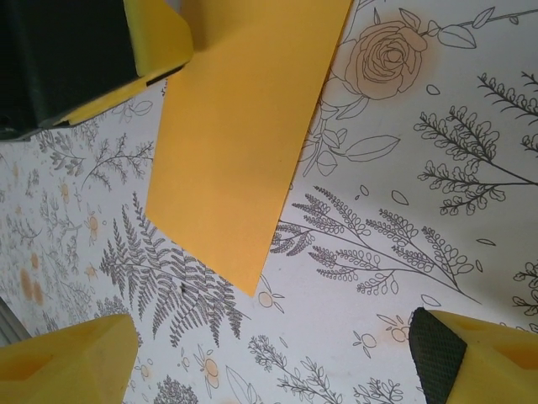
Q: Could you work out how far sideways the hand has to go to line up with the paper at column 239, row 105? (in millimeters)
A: 15 millimeters left.
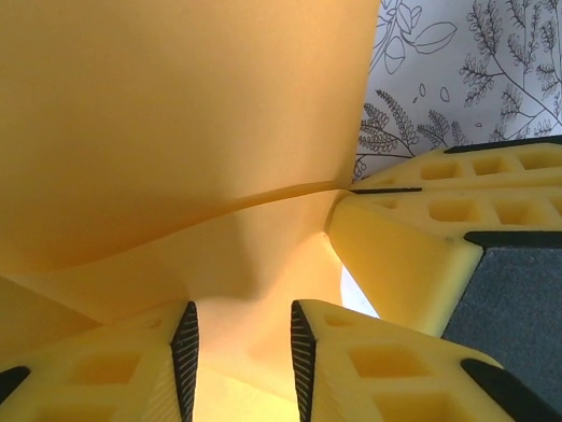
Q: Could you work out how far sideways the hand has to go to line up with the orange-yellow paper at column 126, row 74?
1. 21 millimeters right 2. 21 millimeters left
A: 2
